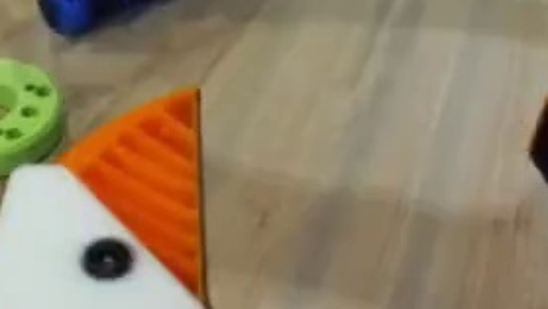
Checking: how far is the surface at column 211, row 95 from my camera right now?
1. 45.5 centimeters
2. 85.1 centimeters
1
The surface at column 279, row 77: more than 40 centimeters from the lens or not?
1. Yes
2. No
1
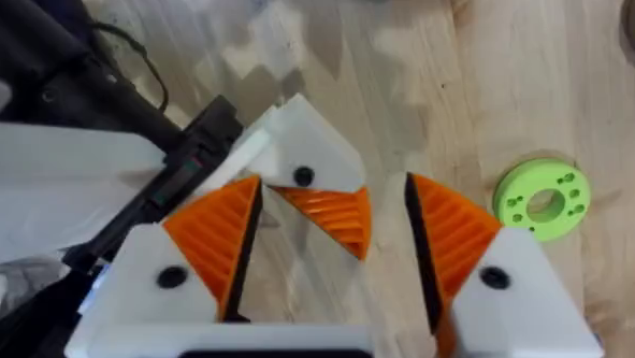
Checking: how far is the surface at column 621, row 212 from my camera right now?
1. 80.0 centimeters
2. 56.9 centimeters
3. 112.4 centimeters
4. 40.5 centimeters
4
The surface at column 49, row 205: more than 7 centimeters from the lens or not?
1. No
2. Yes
2
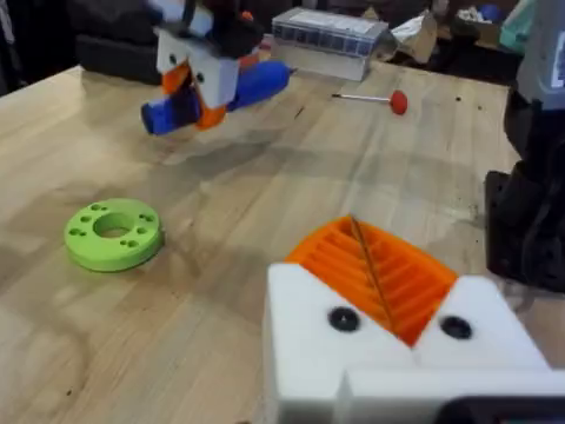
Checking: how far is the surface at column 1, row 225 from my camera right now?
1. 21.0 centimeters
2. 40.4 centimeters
2
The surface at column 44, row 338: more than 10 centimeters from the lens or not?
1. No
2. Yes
2
